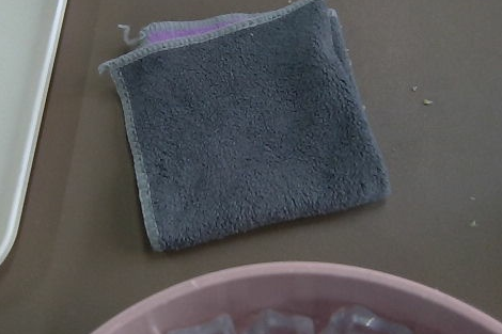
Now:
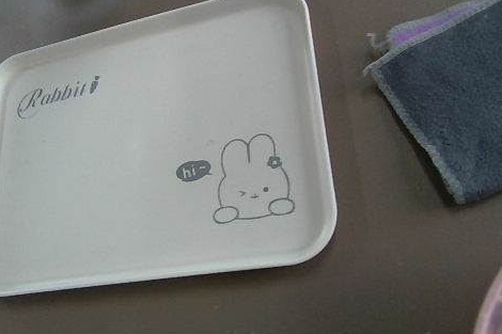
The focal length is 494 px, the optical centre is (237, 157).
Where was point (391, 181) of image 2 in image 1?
[95, 209]
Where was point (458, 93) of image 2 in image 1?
[195, 117]
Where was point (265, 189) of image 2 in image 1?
out of view
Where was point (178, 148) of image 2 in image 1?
out of view
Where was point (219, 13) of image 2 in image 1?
out of view
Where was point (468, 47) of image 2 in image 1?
[222, 66]
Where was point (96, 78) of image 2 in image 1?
out of view
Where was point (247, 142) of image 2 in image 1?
out of view
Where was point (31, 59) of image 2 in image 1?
out of view
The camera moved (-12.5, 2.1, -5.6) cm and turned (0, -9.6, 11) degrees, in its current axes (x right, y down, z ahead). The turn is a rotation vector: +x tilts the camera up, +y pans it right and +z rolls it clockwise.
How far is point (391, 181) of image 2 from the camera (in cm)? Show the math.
Same point in image 1: (95, 209)
Lens distortion: small
With the camera's turn undone = (95, 209) rotated by (0, 9.6, -11) degrees = (193, 225)
Disparity in x = 193 - 391 = -198 px
Pixels from centre = 193 - 237 = -44 px
Depth = (focal length * move right - pixels from centre * move ahead) / disparity = (494 * (-12.5) - (-44) * (-5.6)) / (-198) = (-6175 - 246.4) / (-198) = -6421.4 / (-198) = 32.4 cm
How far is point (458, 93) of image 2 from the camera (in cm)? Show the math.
Same point in image 1: (195, 117)
Lens distortion: small
With the camera's turn undone = (195, 117) rotated by (0, 9.6, -11) degrees = (271, 118)
Disparity in x = 271 - 458 = -187 px
Pixels from centre = 271 - 237 = 34 px
Depth = (focal length * move right - pixels from centre * move ahead) / disparity = (494 * (-12.5) - 34 * (-5.6)) / (-187) = (-6175 - (-190.4)) / (-187) = -5984.6 / (-187) = 32.0 cm
